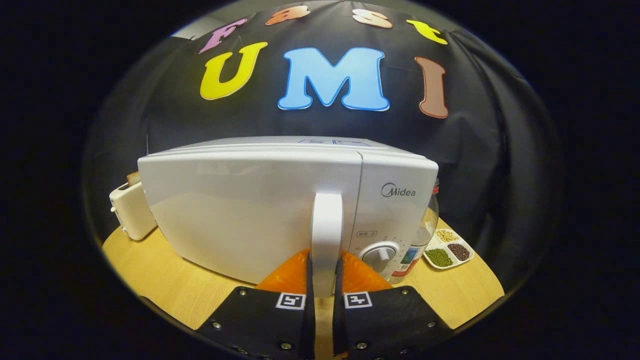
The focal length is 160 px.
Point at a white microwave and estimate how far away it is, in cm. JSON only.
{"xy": [260, 200], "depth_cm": 11.6}
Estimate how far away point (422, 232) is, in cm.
17.1
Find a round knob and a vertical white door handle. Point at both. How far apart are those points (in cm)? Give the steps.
Round knob: pixel (380, 255), depth ≈ 13.2 cm
Vertical white door handle: pixel (327, 230), depth ≈ 10.0 cm
Gap in the image plane ≈ 6.4 cm
Depth gap = 13.2 − 10.0 = 3.2 cm
Straight-line distance = √(gap in the image plane² + depth gap²) = √(6.4² + 3.2²) = 7.2 cm
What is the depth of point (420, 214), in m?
0.124
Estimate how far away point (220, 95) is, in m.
0.430
